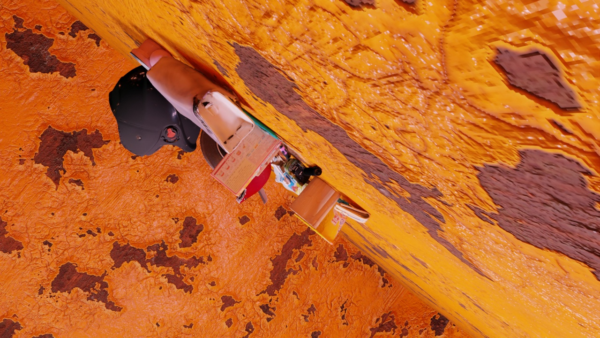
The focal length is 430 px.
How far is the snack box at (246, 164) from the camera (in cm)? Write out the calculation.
Opposite edges: (270, 135), (223, 185)
Actual size ≈ 15.1 cm
Apparent size = √((270 - 223)² + (185 - 135)²) = 69 px
Distance = focal length × actual size / apparent size = 430 × 15.1 / 69 = 94.1 cm
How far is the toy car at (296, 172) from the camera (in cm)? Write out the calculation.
Opposite edges: (287, 160), (308, 181)
Actual size ≈ 7.4 cm
Apparent size = √((308 - 287)² + (181 - 160)²) = 30 px
Distance = focal length × actual size / apparent size = 430 × 7.4 / 30 = 106.1 cm
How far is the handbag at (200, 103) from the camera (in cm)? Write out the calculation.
Opposite edges: (157, 61), (246, 136)
Actual size ≈ 23.1 cm
Apparent size = √((246 - 157)² + (136 - 61)²) = 116 px
Distance = focal length × actual size / apparent size = 430 × 23.1 / 116 = 85.6 cm
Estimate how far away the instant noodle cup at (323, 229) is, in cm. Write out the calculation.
Opposite edges: (294, 211), (333, 241)
Actual size ≈ 13.9 cm
Apparent size = √((333 - 294)² + (241 - 211)²) = 49 px
Distance = focal length × actual size / apparent size = 430 × 13.9 / 49 = 122.0 cm
